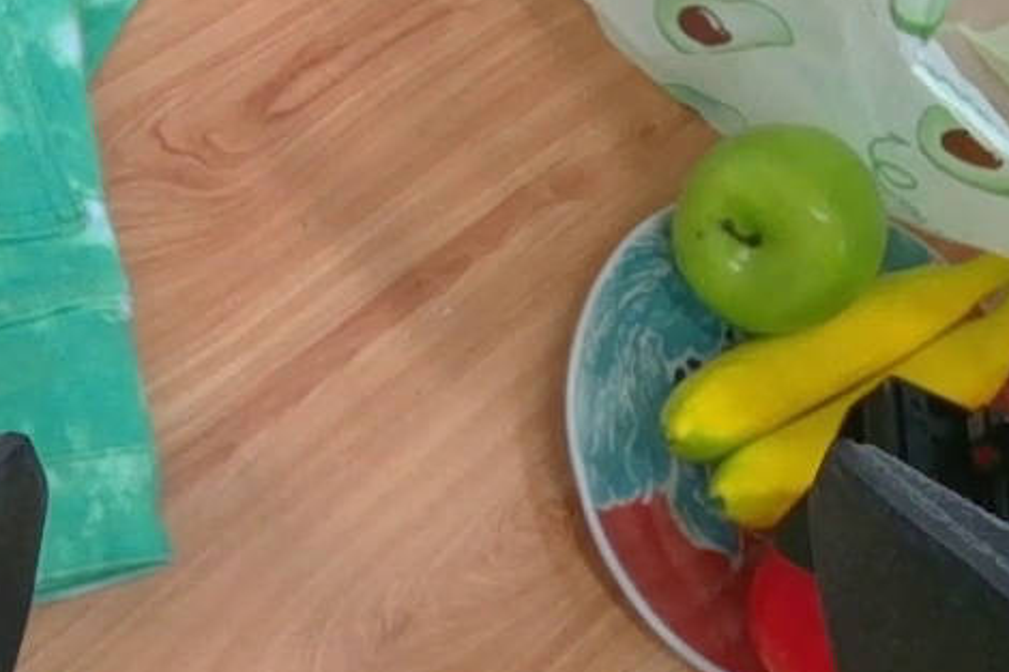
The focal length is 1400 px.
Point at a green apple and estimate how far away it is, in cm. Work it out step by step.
Location: (778, 222)
Edge pixels: (703, 304), (855, 152)
Apparent size = sqrt((855 - 703)**2 + (304 - 152)**2) = 215 px
Real size ~ 7.8 cm
Distance from the camera = focal length * real size / apparent size = 1400 * 7.8 / 215 = 50.8 cm
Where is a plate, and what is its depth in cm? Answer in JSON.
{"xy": [625, 488], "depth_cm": 52.5}
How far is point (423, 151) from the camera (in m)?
0.571
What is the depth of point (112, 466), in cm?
46.4
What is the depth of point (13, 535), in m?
0.140
